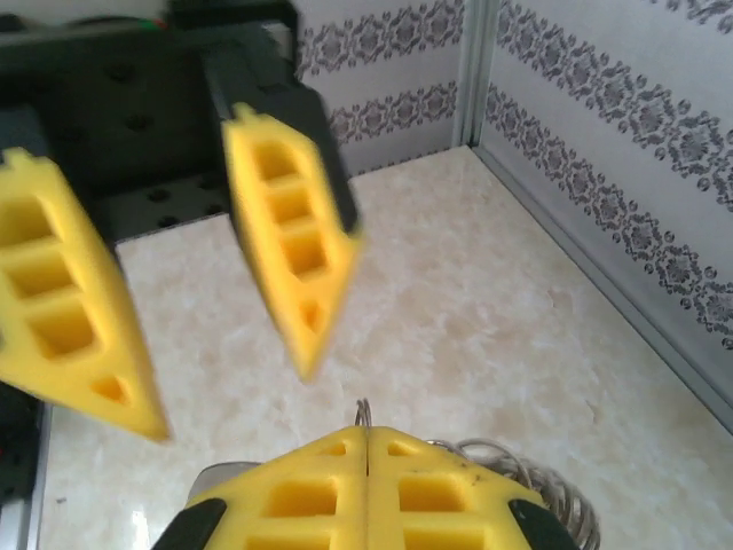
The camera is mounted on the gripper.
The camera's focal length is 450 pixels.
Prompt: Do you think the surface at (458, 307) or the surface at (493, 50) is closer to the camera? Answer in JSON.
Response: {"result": "surface at (458, 307)"}

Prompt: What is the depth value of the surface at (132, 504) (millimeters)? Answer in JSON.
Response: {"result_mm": 464}

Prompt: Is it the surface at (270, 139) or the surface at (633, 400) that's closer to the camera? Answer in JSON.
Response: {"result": "surface at (270, 139)"}

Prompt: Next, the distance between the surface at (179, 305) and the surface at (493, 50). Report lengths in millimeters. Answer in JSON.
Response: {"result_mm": 630}

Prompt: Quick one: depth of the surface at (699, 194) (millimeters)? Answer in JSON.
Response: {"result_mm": 472}

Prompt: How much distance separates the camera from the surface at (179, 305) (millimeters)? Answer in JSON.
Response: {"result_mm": 631}

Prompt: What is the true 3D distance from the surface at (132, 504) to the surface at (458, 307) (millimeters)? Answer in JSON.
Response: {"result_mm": 438}

